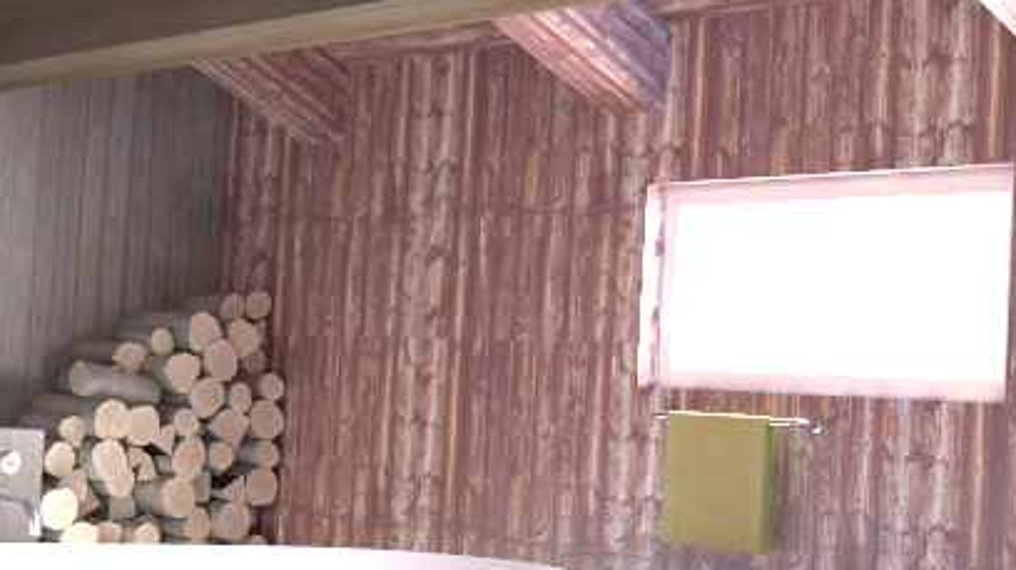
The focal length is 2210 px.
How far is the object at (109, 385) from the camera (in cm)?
739.8
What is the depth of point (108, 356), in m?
7.547
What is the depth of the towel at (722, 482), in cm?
592.7
